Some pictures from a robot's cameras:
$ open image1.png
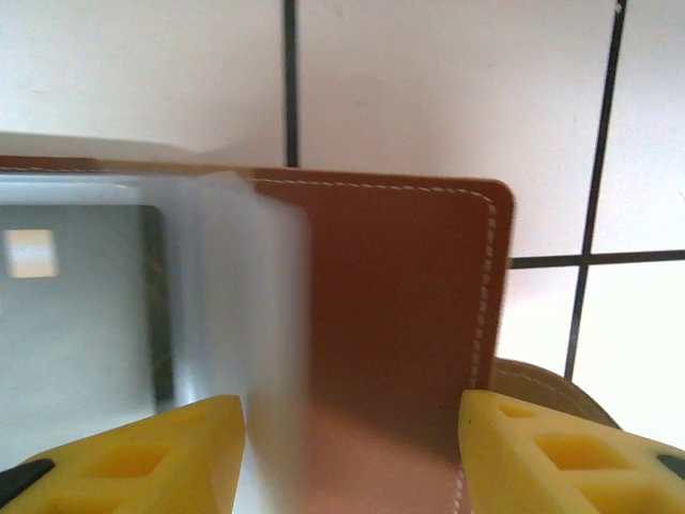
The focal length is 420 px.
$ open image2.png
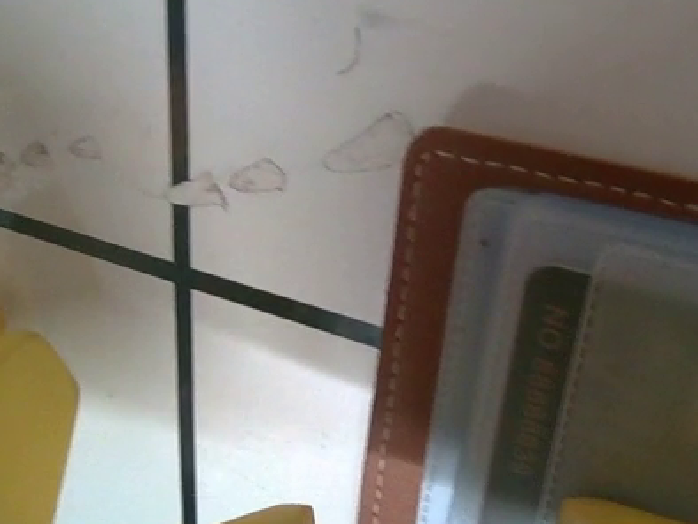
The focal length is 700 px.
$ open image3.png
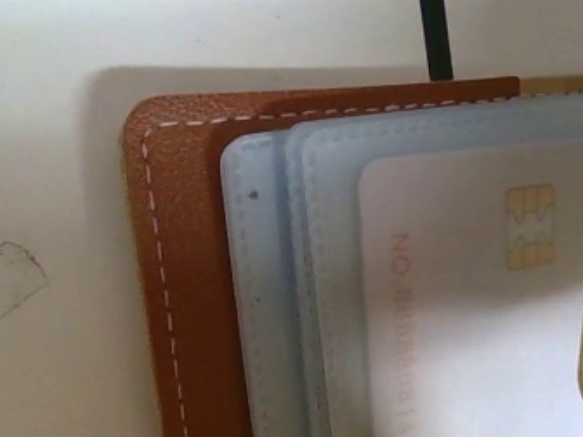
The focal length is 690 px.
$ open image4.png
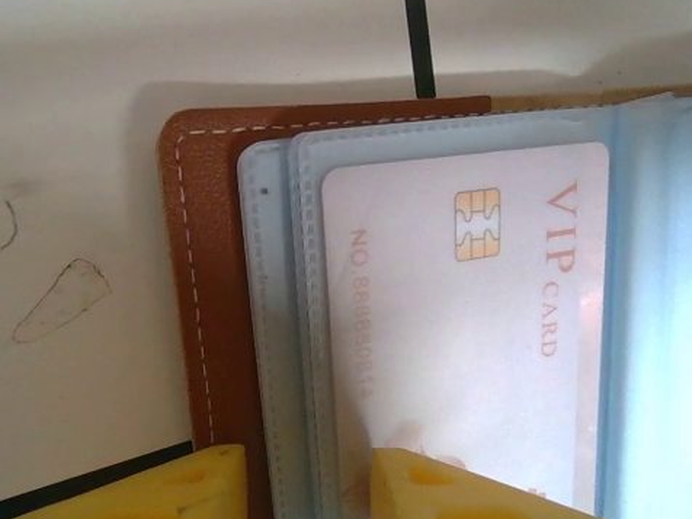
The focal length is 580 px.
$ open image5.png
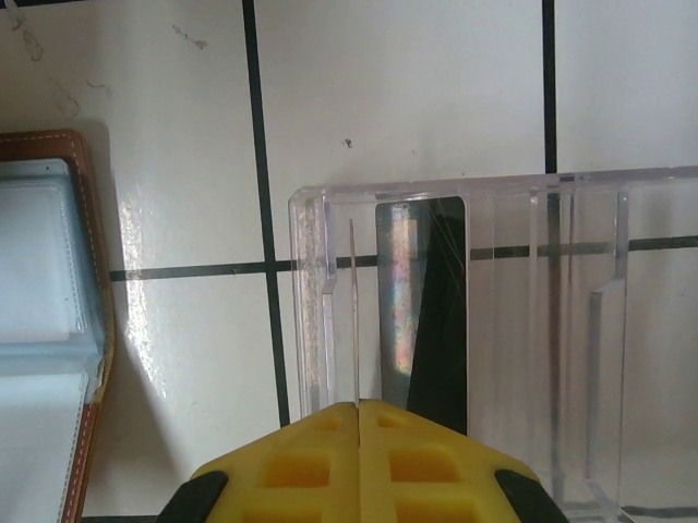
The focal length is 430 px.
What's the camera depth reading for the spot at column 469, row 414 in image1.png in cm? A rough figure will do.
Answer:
9 cm.
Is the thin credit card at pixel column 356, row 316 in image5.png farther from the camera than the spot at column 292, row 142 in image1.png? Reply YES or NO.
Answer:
YES.
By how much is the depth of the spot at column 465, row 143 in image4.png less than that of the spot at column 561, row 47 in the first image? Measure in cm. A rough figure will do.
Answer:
4 cm.
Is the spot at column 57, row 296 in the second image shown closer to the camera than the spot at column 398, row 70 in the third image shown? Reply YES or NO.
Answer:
NO.
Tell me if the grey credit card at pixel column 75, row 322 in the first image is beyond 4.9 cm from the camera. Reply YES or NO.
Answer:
YES.
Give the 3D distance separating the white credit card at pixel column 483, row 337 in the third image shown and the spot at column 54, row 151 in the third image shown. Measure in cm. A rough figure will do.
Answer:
6 cm.
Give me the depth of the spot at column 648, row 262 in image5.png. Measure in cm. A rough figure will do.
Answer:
15 cm.
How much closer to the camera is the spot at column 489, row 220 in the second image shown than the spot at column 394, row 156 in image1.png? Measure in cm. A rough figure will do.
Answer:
4 cm.
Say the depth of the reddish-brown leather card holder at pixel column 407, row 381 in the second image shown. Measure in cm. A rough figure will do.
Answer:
10 cm.
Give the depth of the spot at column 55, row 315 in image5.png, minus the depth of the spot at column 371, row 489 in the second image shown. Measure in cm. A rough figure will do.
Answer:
4 cm.
